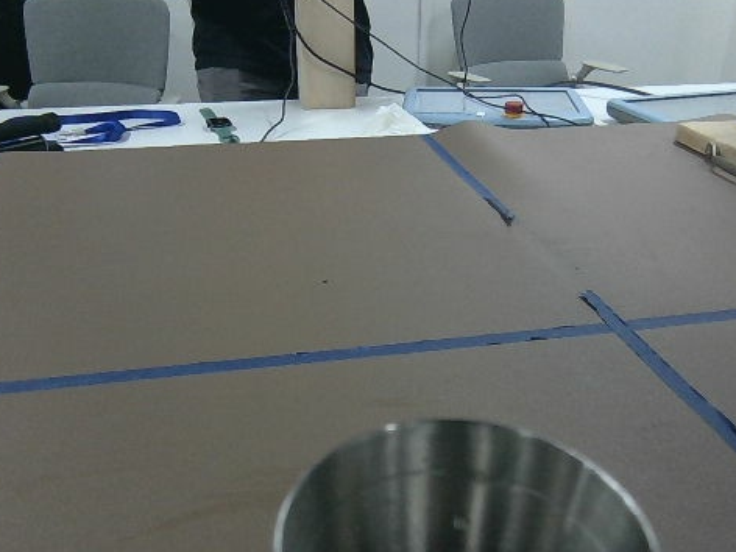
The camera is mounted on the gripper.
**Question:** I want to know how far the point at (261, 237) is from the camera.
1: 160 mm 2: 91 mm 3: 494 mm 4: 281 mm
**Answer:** 3

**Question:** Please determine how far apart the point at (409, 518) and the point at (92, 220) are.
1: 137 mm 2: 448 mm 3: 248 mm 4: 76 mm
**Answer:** 2

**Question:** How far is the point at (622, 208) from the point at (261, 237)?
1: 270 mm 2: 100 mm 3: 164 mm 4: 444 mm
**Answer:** 1

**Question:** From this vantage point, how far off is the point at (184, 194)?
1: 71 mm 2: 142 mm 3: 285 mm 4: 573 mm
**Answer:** 4

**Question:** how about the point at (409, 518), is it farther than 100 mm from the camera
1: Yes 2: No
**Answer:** 1

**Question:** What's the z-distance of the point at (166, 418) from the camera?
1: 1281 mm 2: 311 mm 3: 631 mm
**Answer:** 2

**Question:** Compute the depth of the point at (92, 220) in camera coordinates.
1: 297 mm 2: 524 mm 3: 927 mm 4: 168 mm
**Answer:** 2

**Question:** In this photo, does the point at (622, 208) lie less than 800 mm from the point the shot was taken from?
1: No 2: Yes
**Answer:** 2

